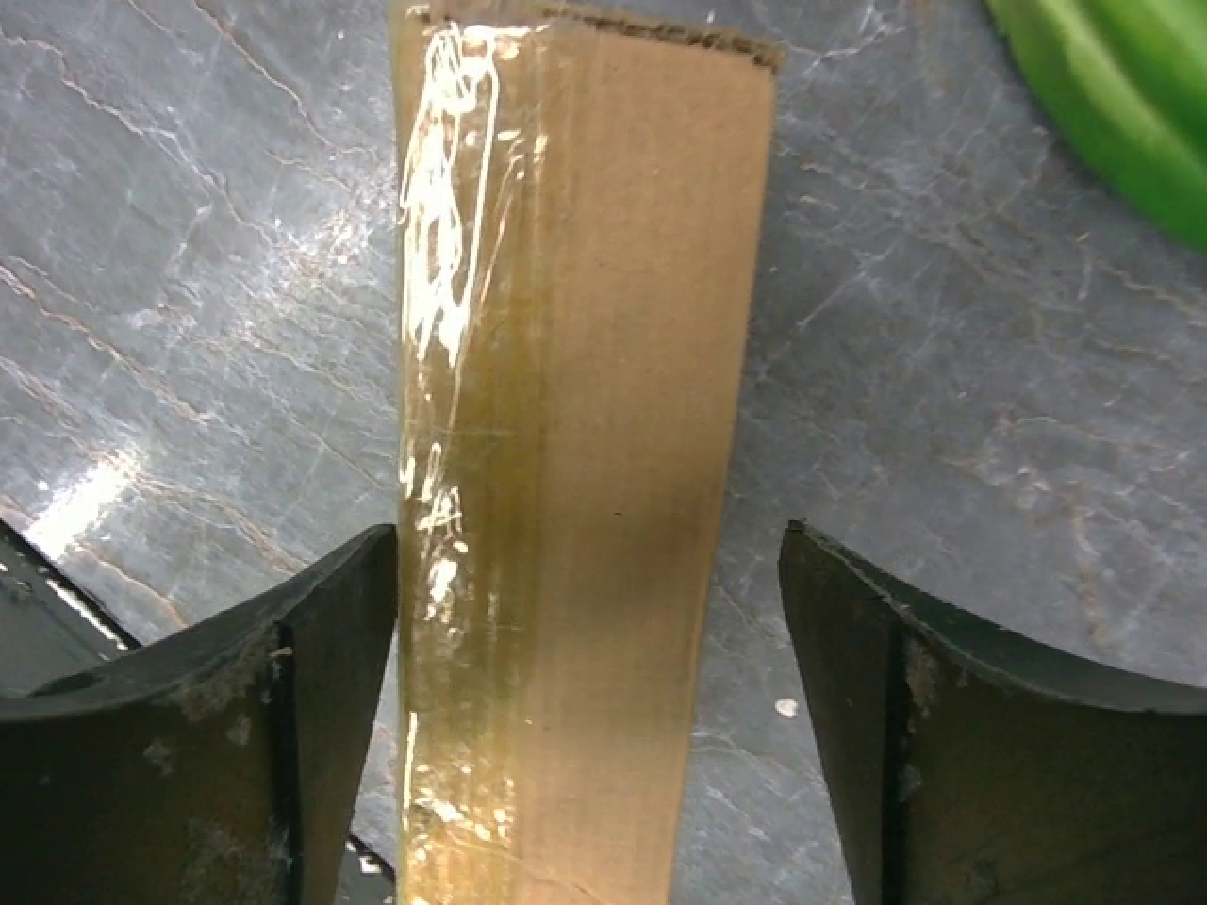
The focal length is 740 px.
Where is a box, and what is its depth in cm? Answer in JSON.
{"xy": [585, 149], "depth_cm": 10.0}
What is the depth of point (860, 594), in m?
0.11
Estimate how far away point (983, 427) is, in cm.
20.5
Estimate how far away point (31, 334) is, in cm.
21.0
